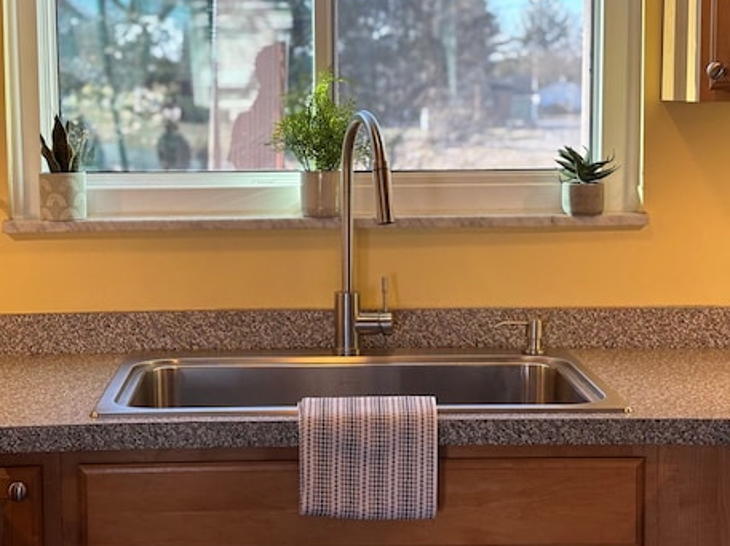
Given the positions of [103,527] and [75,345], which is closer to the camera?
[103,527]

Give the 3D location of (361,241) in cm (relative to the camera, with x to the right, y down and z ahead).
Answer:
(-1, -6, 232)

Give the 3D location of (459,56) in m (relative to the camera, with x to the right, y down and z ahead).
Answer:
(0.19, -0.44, 2.41)

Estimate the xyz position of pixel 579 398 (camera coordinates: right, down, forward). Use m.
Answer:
(0.36, 0.21, 2.05)

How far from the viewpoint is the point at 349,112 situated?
231 cm

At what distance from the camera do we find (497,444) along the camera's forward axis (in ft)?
5.95

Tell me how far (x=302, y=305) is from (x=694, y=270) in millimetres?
759

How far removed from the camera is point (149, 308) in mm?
2292

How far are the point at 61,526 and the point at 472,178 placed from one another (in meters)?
1.07

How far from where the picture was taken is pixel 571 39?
2.42 m

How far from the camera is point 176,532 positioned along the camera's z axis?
181cm

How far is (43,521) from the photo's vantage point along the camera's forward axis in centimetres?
180

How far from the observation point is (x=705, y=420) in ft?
5.92

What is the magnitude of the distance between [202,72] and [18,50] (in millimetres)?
360

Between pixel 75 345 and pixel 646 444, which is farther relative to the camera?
pixel 75 345

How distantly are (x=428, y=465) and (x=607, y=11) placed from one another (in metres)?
1.04

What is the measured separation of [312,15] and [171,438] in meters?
0.98

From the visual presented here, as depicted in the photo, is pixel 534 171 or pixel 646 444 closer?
pixel 646 444

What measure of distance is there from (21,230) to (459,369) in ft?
2.82

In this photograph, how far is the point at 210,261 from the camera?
7.53 feet

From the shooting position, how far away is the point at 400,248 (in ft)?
7.61
